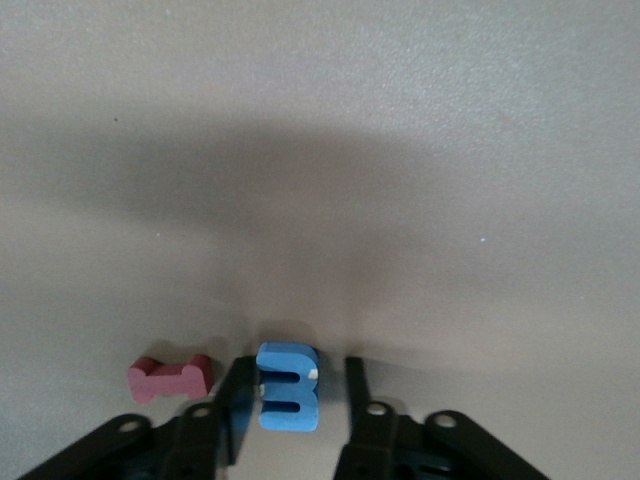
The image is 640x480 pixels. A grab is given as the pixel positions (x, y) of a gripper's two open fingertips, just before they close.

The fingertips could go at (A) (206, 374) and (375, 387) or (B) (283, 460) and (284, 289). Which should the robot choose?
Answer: B

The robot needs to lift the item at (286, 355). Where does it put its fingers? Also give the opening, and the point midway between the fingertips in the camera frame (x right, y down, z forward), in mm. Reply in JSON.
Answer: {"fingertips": [[233, 379], [347, 383]], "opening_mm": 46, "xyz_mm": [-13, 56, 154]}

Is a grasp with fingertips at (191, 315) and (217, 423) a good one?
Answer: Yes

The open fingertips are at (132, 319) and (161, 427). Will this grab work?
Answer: Yes

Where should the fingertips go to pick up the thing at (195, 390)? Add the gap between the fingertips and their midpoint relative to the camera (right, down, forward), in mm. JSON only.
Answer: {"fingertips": [[163, 332], [182, 414]], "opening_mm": 38, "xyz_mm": [-60, 54, 157]}

